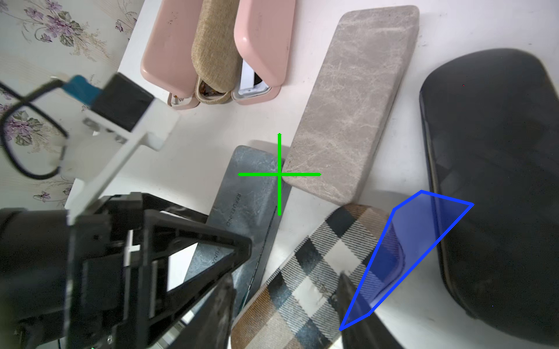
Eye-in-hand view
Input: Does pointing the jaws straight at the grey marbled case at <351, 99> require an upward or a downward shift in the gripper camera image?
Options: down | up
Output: up
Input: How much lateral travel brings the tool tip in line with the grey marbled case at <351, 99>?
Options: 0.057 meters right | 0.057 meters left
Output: 0.057 meters right
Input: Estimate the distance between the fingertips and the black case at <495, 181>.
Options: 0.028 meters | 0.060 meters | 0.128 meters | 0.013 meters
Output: 0.128 meters
